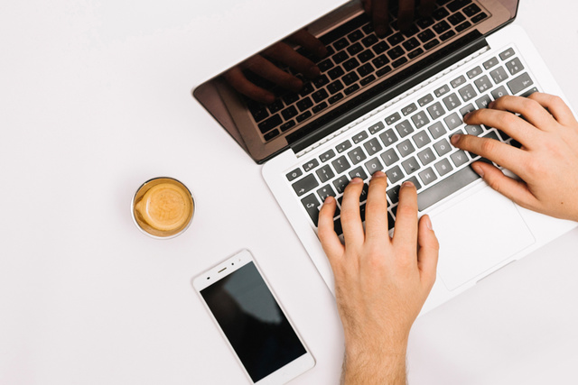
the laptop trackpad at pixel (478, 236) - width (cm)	10.4
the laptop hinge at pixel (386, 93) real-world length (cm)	23.2
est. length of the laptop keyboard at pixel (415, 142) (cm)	27.5
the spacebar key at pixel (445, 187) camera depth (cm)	58.4
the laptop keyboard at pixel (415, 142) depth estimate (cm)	58.3
